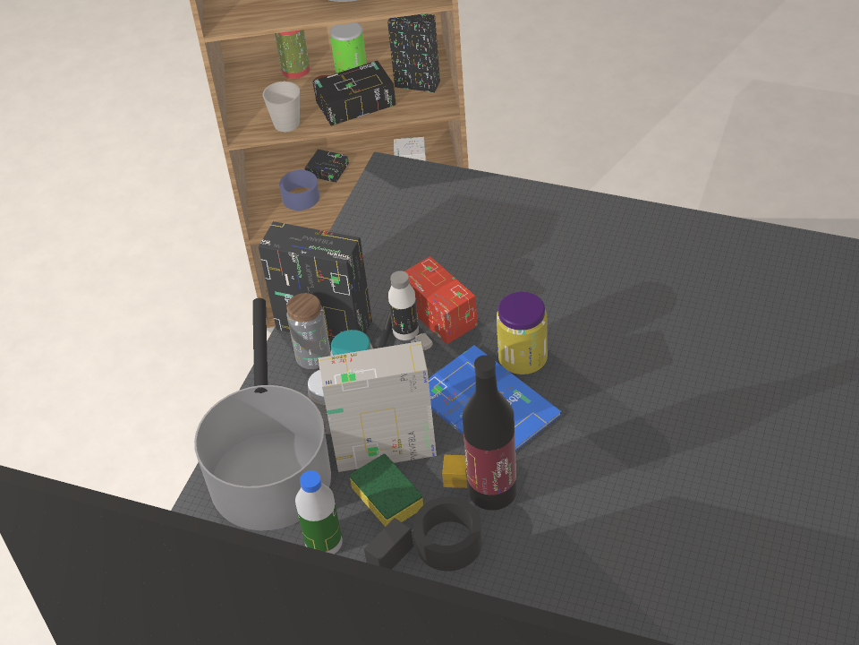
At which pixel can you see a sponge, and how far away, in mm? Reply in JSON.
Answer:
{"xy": [386, 490], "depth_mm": 2190}

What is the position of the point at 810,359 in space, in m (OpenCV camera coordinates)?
(0.630, 0.061, 2.354)

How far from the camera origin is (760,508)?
216.1 cm

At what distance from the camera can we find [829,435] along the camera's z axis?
224.5cm

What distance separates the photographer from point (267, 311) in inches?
140.38

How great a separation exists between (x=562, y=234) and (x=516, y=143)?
139.9cm

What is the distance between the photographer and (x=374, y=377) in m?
2.11

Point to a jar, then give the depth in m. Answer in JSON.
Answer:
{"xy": [308, 330], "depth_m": 2.337}

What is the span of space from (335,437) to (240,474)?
7.19 inches

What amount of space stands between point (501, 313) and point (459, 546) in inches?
16.11

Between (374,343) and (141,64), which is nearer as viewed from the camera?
(374,343)

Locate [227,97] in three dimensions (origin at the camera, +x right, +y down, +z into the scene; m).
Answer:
(-0.459, -0.512, 3.233)

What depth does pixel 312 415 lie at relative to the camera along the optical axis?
223.7 centimetres

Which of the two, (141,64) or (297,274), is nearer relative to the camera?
(297,274)

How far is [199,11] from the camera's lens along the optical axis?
2.88 meters

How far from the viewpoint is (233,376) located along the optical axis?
3440 mm

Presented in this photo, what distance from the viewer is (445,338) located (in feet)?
7.95

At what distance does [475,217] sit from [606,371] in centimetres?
44.4

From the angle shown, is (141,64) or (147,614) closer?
(147,614)
